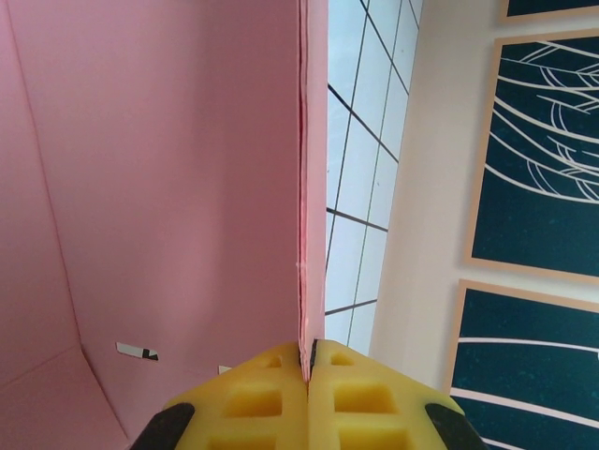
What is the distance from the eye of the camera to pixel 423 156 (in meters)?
0.554

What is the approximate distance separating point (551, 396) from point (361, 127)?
0.407 m

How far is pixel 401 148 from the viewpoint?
536 mm

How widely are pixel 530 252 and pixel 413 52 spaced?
0.321 metres

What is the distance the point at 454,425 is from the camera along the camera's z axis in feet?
0.185

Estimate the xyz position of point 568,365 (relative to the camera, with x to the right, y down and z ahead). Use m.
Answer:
(0.333, 0.168, 0.452)

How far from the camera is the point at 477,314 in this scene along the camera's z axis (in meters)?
0.502

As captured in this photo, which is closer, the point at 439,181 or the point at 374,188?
the point at 374,188

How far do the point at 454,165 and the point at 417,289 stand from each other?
0.187 m

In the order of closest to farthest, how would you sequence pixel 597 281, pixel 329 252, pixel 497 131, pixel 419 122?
pixel 329 252, pixel 597 281, pixel 497 131, pixel 419 122

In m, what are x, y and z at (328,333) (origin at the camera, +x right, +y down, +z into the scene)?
(0.029, 0.106, 0.377)

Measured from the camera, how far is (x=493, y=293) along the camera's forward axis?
1.628 ft

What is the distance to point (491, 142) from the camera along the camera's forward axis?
51.5 centimetres

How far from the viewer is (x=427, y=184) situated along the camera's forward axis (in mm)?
548

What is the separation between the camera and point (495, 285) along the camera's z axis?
497 millimetres

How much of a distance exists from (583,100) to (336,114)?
14.53 inches

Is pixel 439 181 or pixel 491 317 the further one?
pixel 439 181

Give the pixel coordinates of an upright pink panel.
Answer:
(314, 169)
